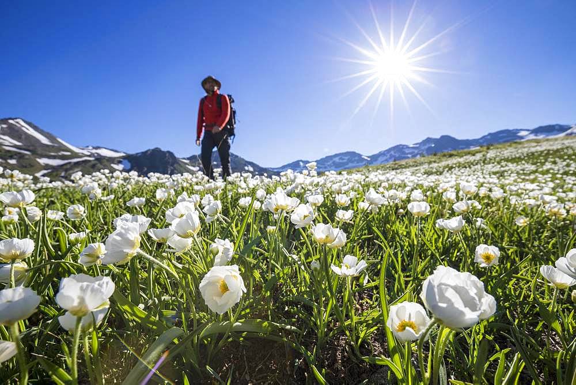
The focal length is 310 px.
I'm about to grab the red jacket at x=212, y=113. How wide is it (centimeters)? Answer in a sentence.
From the image, the width of the red jacket at x=212, y=113 is estimated at 44.6 cm.
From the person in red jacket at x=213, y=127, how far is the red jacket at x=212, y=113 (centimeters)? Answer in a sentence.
The segment joining the person in red jacket at x=213, y=127 and the red jacket at x=212, y=113 has a length of 21.6 cm.
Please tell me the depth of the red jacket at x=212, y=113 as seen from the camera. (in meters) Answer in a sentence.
The camera is separated from the red jacket at x=212, y=113 by 4.513 m.
